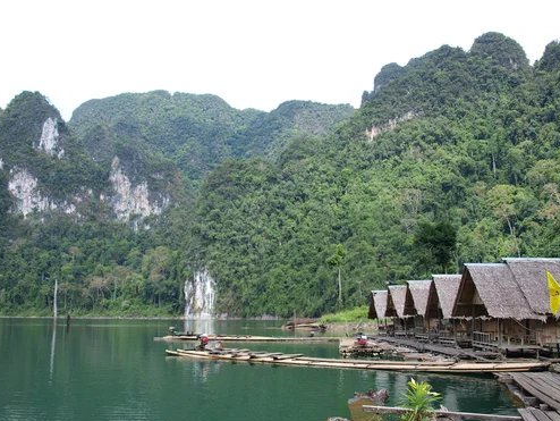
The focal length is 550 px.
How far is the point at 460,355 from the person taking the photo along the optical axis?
18.8 metres

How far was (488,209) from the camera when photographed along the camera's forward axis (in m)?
59.8

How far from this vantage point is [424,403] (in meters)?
7.98

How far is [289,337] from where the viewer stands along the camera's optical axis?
35151mm

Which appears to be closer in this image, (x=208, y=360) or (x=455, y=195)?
(x=208, y=360)

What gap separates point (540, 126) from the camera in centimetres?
6677

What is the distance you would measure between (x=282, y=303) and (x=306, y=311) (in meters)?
5.87

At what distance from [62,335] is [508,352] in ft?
104

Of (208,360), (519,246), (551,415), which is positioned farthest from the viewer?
(519,246)

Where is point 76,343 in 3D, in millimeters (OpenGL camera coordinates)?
(-12193, -7953, -32765)

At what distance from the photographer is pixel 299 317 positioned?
65.5 meters

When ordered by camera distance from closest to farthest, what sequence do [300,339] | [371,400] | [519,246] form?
[371,400]
[300,339]
[519,246]

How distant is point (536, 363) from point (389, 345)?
10.3 metres

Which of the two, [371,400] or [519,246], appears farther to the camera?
[519,246]

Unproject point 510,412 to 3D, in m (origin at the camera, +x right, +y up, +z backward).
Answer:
(4.93, -4.31, -11.69)

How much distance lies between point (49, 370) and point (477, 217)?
1991 inches

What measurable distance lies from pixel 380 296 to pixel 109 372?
19595 millimetres

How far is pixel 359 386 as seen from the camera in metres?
15.8

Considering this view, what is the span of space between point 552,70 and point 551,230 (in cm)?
4916

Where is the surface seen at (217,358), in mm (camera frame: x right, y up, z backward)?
(-2723, -6385, -23693)

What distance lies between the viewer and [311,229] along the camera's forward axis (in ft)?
244

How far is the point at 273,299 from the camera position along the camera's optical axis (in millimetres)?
71557
